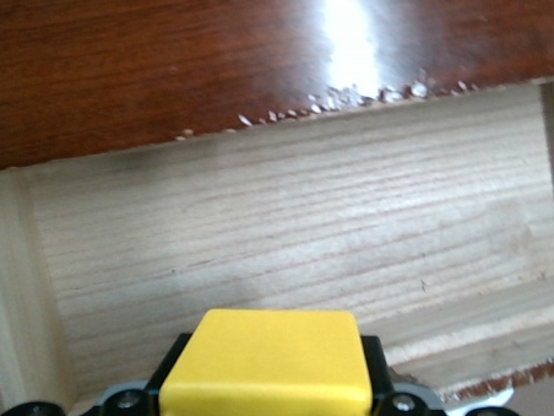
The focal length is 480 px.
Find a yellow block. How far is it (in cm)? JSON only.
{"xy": [267, 395], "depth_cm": 11.4}
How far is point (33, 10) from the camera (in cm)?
16.5
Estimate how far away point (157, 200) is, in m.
0.254
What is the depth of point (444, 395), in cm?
21.4
